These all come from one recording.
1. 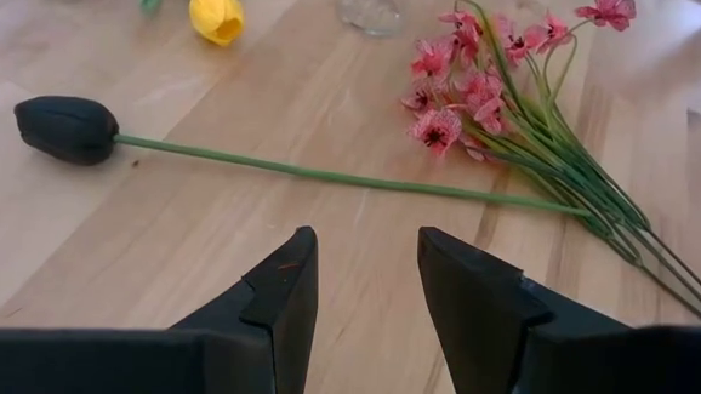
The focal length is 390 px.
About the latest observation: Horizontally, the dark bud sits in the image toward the left.
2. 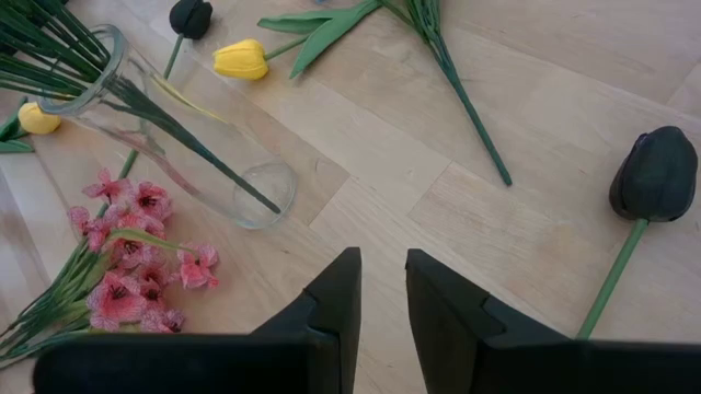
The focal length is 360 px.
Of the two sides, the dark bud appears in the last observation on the right.
